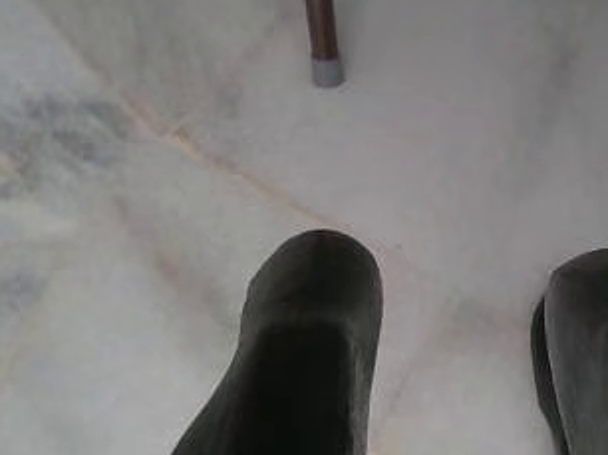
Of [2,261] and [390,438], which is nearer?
[390,438]

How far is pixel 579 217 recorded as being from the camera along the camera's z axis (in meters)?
0.617

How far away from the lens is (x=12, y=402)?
2.375ft

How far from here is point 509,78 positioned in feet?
2.065

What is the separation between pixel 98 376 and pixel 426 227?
11.63 inches

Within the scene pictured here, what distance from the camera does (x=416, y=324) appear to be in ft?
2.114

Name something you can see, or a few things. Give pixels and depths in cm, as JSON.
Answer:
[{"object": "floor", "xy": [4, 0], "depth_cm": 72.4}]

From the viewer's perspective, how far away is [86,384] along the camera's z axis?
709mm

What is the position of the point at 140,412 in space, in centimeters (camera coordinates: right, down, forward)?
(-13.2, 15.1, 69.8)

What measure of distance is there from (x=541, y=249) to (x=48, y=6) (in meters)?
0.445

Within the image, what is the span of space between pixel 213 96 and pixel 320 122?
0.295 feet

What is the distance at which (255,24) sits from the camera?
67.4cm

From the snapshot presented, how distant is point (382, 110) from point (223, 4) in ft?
0.507

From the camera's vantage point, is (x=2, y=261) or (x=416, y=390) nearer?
(x=416, y=390)

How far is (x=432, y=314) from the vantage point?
0.641m

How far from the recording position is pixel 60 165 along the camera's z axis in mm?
712

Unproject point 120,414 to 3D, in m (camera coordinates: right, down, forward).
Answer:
(-0.148, 0.153, 0.702)

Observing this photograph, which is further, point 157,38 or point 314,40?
point 157,38
